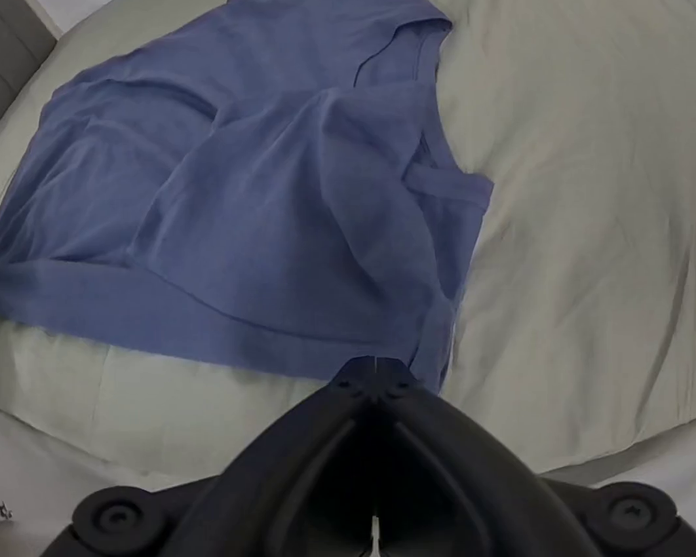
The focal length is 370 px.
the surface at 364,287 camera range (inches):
7.1
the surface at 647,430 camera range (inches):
5.0
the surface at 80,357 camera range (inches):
9.5
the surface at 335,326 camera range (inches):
7.0
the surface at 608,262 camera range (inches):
6.3
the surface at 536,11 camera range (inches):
9.4
